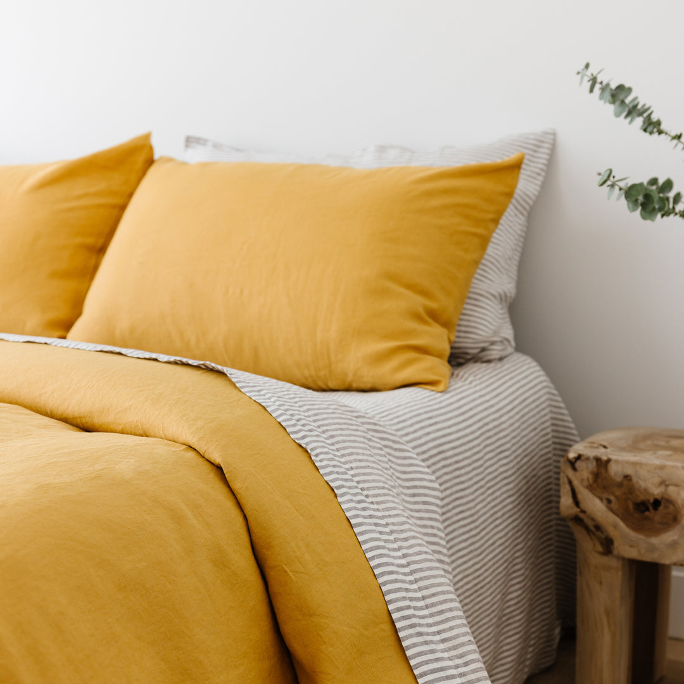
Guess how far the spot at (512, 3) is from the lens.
237 cm

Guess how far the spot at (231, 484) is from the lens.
149 cm

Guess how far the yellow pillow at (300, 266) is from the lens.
205 cm

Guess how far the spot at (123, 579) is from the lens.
136 cm

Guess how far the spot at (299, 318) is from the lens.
203 cm

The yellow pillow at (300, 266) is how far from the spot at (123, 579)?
82 cm

